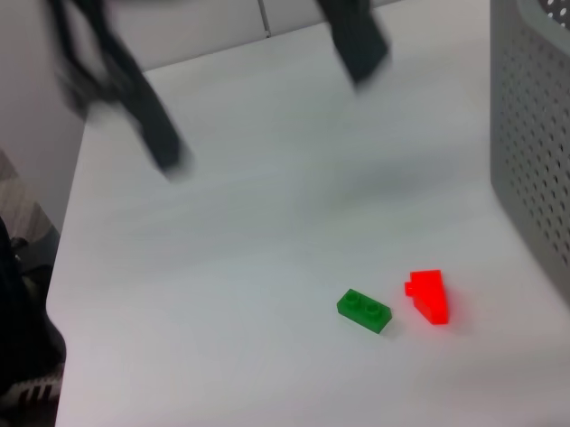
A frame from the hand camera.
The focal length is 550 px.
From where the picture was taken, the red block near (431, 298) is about 12.9 inches away.
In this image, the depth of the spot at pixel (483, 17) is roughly 24.8 inches.
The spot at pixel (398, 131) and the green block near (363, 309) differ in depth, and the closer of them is the green block near (363, 309).
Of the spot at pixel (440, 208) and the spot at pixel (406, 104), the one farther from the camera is the spot at pixel (406, 104).
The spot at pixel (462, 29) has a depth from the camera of 24.3 inches.
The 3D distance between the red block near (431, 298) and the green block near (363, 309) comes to 1.6 inches.
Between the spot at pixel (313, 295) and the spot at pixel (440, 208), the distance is 4.7 inches.
